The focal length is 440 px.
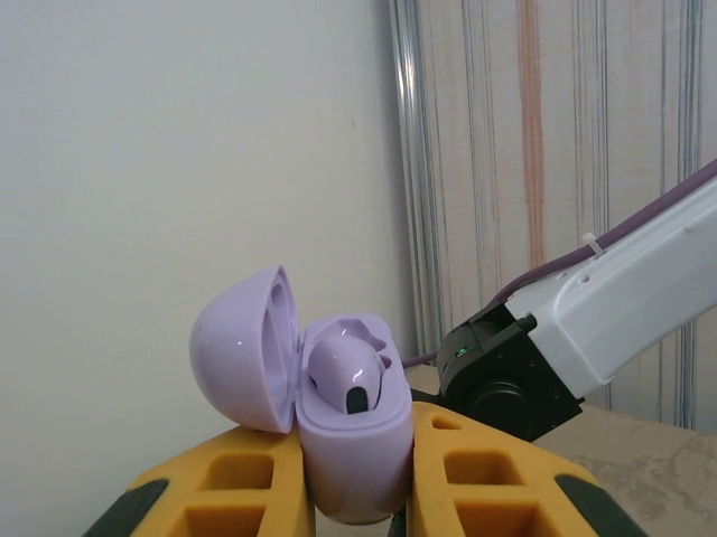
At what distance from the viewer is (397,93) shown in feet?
3.053

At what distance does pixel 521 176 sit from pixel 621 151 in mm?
164

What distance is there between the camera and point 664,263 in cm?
22.4

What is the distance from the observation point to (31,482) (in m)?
0.553

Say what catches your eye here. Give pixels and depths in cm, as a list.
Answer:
- open purple charging case [350,431]: 6.6 cm

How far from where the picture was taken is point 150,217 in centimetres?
63.2

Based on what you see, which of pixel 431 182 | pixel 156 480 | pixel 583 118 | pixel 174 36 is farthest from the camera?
pixel 431 182

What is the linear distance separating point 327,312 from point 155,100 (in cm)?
48.1

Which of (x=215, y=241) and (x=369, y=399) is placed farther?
(x=215, y=241)

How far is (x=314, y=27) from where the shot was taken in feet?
2.673

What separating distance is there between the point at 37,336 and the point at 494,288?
0.759 metres

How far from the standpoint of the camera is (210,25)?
0.674 metres

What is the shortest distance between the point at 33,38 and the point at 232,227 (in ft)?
1.136

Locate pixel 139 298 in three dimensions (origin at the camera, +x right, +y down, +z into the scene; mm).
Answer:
(-310, 47, 629)

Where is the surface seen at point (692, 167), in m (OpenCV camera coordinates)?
(0.488, -0.142, 0.622)

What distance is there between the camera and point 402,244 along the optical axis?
3.380 feet

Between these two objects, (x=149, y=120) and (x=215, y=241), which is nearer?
(x=149, y=120)

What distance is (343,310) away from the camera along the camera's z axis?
2.979 feet
